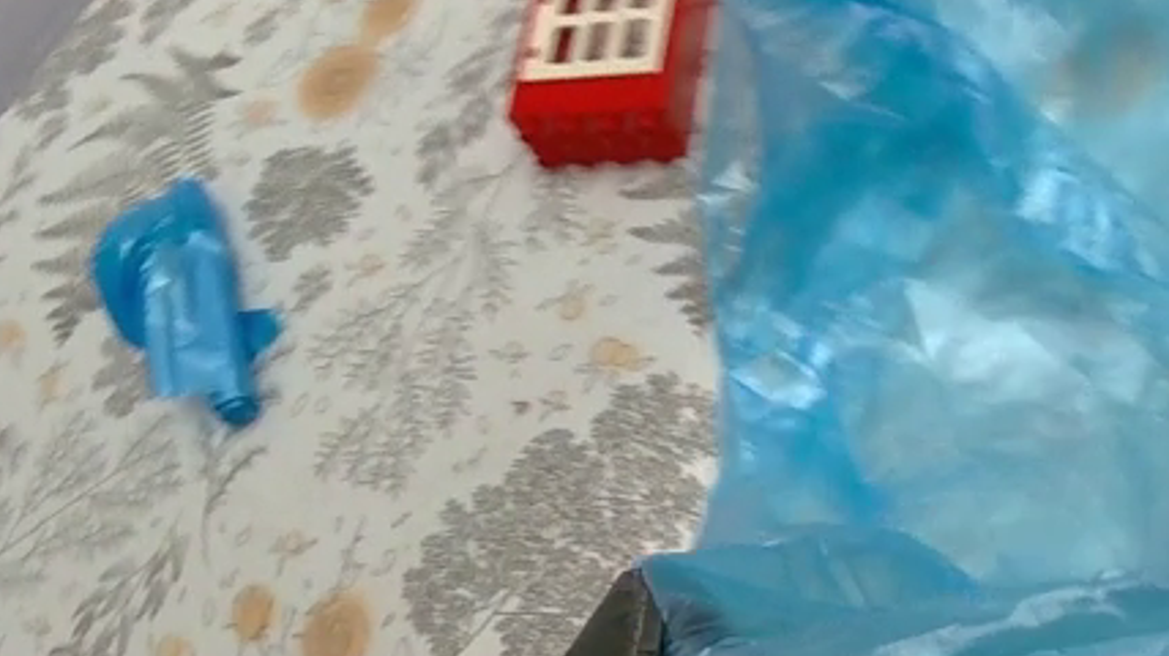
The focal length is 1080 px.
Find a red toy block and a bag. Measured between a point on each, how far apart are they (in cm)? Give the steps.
Red toy block: pixel (607, 66), depth ≈ 38.8 cm
Bag: pixel (1137, 217), depth ≈ 33.1 cm
Offset across the image ≈ 18.1 cm
Depth offset = 38.8 - 33.1 = 5.7 cm
Distance = √(offset across the image² + depth offset²) = √(18.1² + 5.7²) = 19.0 cm
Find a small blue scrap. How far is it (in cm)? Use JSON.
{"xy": [165, 263], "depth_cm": 43.6}
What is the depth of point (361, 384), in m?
0.419
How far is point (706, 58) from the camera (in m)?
0.416
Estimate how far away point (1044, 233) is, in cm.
34.0
